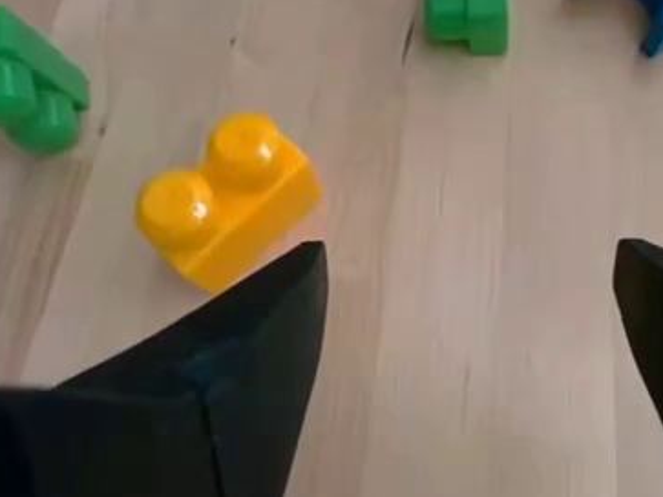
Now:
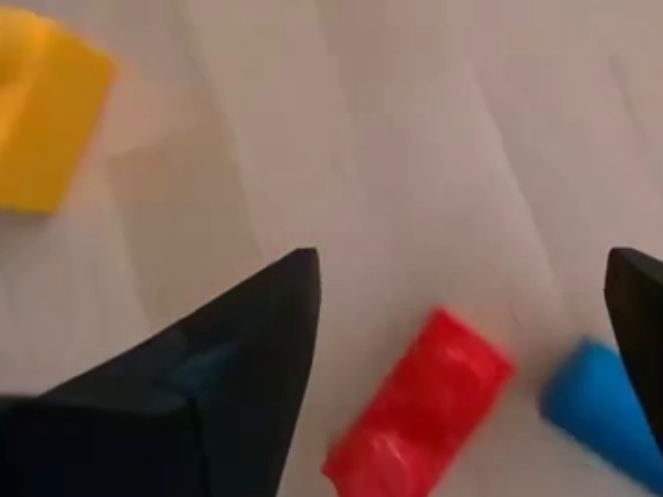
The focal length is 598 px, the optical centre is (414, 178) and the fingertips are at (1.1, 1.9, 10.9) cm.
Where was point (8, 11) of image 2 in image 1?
[284, 142]
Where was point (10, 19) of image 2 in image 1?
[283, 148]
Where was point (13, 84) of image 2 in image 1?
[257, 195]
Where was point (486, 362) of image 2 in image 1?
out of view
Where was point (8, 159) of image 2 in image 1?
[219, 248]
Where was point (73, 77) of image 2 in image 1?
[292, 201]
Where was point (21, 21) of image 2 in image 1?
[288, 152]
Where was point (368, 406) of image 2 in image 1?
out of view
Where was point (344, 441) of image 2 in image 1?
out of view
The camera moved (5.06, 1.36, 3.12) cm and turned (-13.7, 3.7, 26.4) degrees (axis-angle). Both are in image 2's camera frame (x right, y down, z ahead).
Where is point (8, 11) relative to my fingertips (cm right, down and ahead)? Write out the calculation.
Match in image 1: (284, 142)
Lens distortion: small
With the camera's turn undone = (284, 142) rotated by (13.7, -3.7, -26.4) degrees = (203, 72)
Disparity in x = 203 - 8 = 195 px
Pixels from centre = 203 - 414 = -211 px
Depth = (focal length * move right - pixels from centre * move ahead) / disparity = (598 * 5.06 - (-211) * 3.12) / 195 = (3025.88 - (-658.32)) / 195 = 3684.2 / 195 = 18.9 cm
Right of the camera: about -13.0 cm
Down from the camera: about -5.3 cm
From the fingertips = (right, down, depth) - fingertips = (-13.0, -5.3, 18.9) - (1.1, 1.9, 10.9) = (-14.1, -7.2, 8.0) cm
Between the fingers? no
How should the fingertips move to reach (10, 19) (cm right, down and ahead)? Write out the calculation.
Match in image 1: (283, 148)
Lens distortion: small
With the camera's turn undone = (283, 148) rotated by (13.7, -3.7, -26.4) degrees = (206, 78)
Disparity in x = 206 - 10 = 196 px
Pixels from centre = 206 - 414 = -208 px
Depth = (focal length * move right - pixels from centre * move ahead) / disparity = (598 * 5.06 - (-208) * 3.12) / 196 = (3025.88 - (-648.96)) / 196 = 3674.84 / 196 = 18.7 cm
Right of the camera: about -12.8 cm
Down from the camera: about -5.1 cm
From the fingertips = (right, down, depth) - fingertips = (-12.8, -5.1, 18.7) - (1.1, 1.9, 10.9) = (-13.9, -7.0, 7.8) cm
Between the fingers? no
